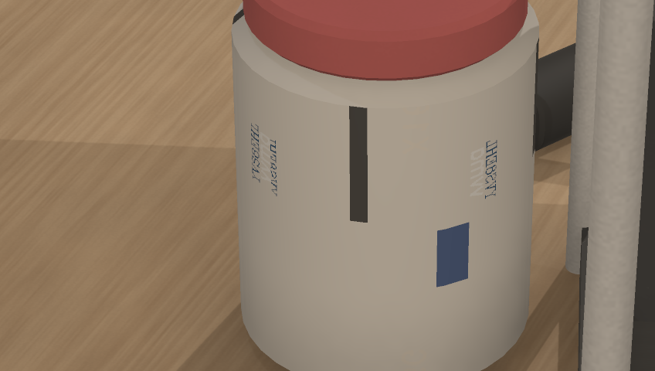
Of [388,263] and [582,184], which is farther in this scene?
[582,184]

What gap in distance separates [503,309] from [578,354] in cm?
3.3

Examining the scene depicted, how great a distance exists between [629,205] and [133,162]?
1.395 ft

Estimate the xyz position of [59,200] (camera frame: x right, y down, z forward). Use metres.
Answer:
(-0.084, 0.005, 0.846)

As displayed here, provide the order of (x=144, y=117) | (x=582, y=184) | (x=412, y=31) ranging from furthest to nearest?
(x=144, y=117) → (x=582, y=184) → (x=412, y=31)

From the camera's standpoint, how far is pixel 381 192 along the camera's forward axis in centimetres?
71.7

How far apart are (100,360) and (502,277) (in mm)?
119

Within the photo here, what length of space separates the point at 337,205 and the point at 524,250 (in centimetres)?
6.6

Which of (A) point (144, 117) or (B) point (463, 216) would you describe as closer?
(B) point (463, 216)

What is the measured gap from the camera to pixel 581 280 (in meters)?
0.778

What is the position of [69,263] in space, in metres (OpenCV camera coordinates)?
(-0.078, 0.023, 0.817)

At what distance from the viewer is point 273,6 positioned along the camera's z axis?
0.708m

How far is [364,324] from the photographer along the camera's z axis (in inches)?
29.17

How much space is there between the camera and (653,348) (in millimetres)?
474

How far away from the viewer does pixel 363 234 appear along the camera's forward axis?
2.377ft

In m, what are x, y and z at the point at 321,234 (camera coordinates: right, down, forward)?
(-0.002, 0.013, 0.729)

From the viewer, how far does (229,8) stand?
944mm

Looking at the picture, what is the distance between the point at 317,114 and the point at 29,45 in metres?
0.240

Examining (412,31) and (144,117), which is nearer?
(412,31)

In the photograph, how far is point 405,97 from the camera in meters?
0.703

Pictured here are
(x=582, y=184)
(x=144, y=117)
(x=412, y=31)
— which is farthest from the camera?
(x=144, y=117)

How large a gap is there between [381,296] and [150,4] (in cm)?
24.4

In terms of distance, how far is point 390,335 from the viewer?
0.743 metres
